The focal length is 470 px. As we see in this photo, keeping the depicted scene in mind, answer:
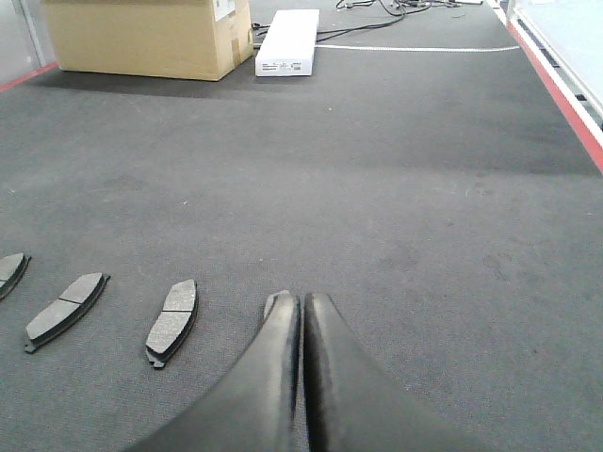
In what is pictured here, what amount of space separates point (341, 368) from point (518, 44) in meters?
1.441

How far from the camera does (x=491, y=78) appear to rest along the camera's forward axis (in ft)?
3.571

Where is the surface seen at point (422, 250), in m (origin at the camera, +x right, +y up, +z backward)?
(0.148, -0.048, -0.572)

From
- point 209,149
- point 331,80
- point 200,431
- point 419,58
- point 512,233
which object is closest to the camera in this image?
point 200,431

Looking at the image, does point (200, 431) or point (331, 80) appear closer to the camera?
point (200, 431)

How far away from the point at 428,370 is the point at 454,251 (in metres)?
0.183

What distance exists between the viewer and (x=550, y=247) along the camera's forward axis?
22.32 inches

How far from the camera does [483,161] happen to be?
756 millimetres

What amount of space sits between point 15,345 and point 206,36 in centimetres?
81.5

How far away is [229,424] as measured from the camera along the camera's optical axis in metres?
0.068

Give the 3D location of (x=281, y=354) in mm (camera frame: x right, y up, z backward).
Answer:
(-4, -28, -92)

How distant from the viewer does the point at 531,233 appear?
0.591m

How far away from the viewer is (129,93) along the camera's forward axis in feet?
3.557

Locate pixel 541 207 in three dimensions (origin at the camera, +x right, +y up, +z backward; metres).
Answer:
(0.325, 0.004, -0.639)

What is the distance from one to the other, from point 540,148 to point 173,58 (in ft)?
2.715

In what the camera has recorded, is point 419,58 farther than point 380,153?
Yes

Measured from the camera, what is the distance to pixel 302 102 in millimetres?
1009

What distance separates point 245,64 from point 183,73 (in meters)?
0.183

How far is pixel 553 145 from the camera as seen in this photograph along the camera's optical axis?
0.796 meters

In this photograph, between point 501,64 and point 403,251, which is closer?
point 403,251

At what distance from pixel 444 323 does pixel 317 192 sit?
0.941ft

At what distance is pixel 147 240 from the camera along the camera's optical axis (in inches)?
23.80

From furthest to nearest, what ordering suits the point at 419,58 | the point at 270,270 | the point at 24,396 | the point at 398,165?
1. the point at 419,58
2. the point at 398,165
3. the point at 270,270
4. the point at 24,396
